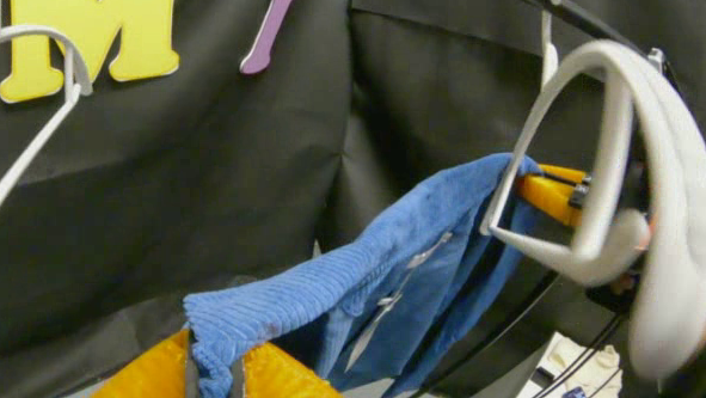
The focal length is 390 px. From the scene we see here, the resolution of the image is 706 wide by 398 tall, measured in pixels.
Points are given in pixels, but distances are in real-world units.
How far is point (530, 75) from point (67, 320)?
3.813ft

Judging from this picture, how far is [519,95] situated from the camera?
69.5cm

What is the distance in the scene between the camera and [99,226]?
0.587m

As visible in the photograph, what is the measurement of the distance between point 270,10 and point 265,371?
0.725 m

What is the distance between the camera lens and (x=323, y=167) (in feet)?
3.559

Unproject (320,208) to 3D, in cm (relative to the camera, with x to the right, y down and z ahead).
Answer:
(-9.9, 3.4, 118.0)

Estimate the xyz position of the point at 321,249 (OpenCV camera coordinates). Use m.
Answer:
(-0.096, 0.186, 1.237)

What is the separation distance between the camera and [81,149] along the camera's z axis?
0.474m

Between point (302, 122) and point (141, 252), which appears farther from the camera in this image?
point (302, 122)

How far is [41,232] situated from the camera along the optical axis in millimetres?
480

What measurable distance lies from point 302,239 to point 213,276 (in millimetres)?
338

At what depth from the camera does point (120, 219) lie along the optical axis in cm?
62.0

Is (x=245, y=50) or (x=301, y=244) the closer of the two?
(x=245, y=50)

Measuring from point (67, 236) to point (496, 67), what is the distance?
0.907 metres

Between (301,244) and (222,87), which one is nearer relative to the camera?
(222,87)

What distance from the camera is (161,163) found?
63.0 centimetres

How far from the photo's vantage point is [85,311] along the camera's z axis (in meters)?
0.684

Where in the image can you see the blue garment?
(362,291)
